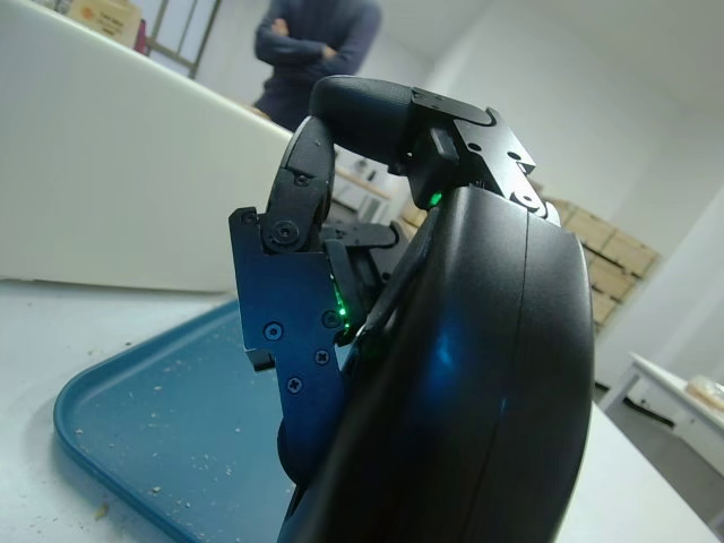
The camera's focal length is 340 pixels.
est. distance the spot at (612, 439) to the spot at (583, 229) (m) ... 3.266
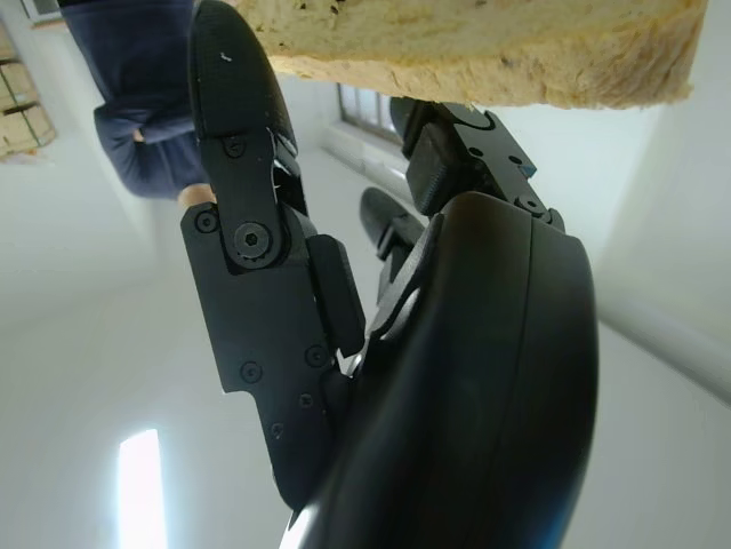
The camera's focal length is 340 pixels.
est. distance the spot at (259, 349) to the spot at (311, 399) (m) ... 0.016
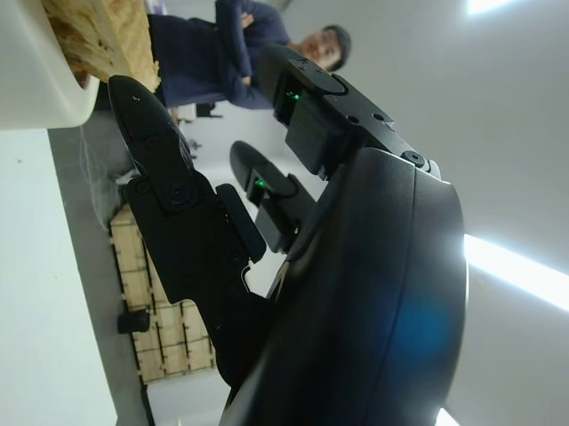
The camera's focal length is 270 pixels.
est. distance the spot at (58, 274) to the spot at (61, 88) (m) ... 0.395
